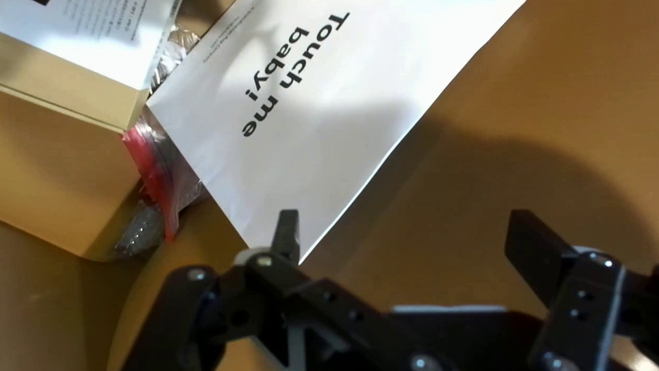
**Question:** Is the distance from the camera to the red-edged plastic bag at x=158, y=176 smaller than the distance from the camera to pixel x=505, y=281?
**Answer:** Nope

**Question:** Does the gap between the lens and pixel x=209, y=203 exceed 200 mm?
**Answer:** Yep

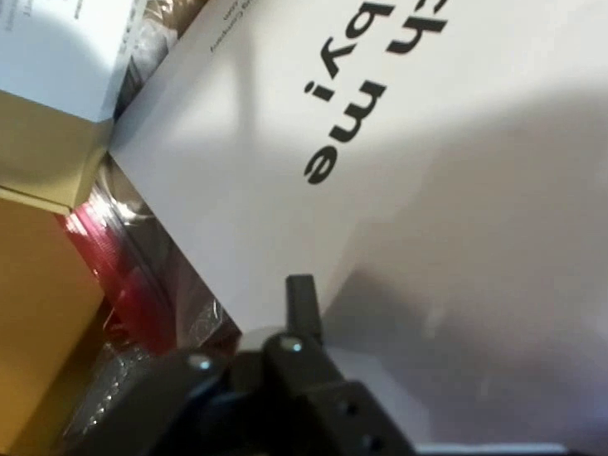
**Question:** Is the distance from the camera to the white paper bag at x=547, y=57 smaller than the distance from the camera to the red strip at x=131, y=298?
**Answer:** Yep

**Question:** Does the gap between the lens and pixel x=182, y=125 exceed 200 mm?
**Answer:** Yep

